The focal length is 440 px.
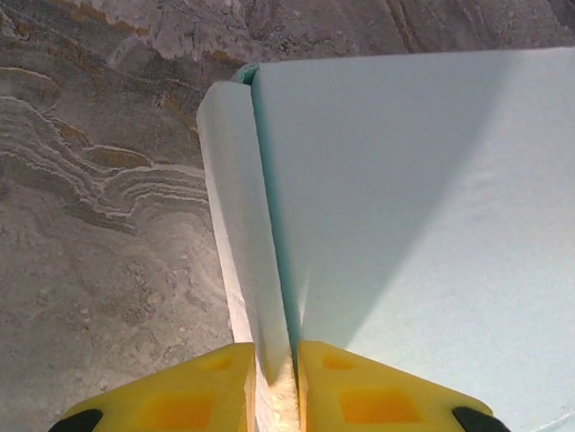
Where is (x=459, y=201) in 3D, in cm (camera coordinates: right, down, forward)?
(4.8, -0.4, 12.3)

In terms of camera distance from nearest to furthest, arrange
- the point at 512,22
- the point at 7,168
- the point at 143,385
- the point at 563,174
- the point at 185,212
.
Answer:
the point at 143,385
the point at 7,168
the point at 185,212
the point at 563,174
the point at 512,22

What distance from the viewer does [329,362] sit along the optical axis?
0.081 metres

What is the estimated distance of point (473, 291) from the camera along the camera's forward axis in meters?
0.123

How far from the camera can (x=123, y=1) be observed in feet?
0.375

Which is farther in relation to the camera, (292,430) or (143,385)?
(292,430)

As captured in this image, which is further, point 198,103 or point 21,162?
point 198,103

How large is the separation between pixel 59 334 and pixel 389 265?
84 millimetres

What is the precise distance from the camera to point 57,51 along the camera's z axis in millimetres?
106

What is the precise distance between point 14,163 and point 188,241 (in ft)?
0.157

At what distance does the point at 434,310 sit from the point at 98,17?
0.117m

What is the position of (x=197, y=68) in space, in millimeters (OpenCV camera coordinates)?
(-26, -43, 125)

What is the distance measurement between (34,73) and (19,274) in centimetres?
4.9

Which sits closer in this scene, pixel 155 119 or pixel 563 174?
pixel 155 119

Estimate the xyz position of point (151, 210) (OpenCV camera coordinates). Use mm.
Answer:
(-37, -2, 118)

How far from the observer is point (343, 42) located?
153 millimetres

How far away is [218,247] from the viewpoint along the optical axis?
0.403 ft

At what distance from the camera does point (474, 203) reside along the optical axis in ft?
0.413

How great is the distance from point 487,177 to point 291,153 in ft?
0.201

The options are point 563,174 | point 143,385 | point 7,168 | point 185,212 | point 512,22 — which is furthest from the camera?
point 512,22

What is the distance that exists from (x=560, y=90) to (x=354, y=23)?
7.4 cm

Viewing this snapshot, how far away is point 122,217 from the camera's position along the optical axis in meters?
0.114

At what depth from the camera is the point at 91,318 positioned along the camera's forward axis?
0.110m
